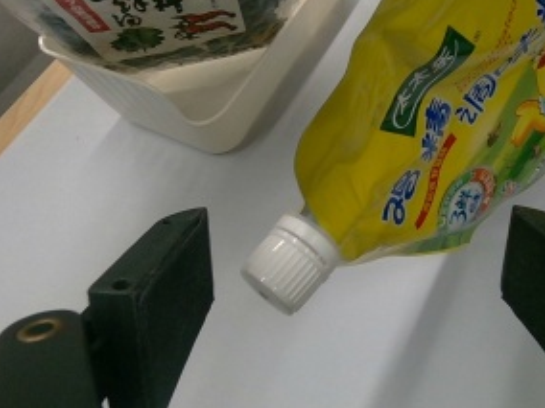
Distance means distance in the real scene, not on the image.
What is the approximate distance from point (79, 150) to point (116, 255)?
11.8 cm

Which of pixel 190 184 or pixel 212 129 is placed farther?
pixel 190 184

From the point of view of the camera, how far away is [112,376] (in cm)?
7.0

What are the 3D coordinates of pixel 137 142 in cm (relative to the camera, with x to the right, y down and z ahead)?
(-11.5, -5.3, 36.8)

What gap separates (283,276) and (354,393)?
0.546ft

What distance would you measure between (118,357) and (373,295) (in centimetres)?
21.0

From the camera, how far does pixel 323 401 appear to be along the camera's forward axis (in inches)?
9.36

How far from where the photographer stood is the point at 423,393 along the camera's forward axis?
0.739 feet

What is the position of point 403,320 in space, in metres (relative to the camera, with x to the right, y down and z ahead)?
(0.080, 0.071, 0.245)

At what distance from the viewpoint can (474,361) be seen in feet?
0.74

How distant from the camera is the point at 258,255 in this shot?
107mm

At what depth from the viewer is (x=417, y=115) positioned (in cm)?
11.8

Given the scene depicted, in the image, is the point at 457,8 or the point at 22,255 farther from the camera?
the point at 22,255

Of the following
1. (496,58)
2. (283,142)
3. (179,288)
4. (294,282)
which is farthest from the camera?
(283,142)

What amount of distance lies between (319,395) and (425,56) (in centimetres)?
20.1

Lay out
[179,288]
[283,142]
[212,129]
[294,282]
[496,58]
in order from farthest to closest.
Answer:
1. [283,142]
2. [212,129]
3. [496,58]
4. [294,282]
5. [179,288]

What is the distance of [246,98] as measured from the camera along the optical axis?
0.31m

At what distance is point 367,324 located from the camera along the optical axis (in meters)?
0.25

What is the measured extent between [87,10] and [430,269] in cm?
25.5

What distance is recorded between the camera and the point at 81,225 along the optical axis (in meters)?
0.34

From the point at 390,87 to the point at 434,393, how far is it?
0.19m

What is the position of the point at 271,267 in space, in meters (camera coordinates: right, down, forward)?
(0.000, 0.016, 0.104)

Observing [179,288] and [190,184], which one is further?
[190,184]
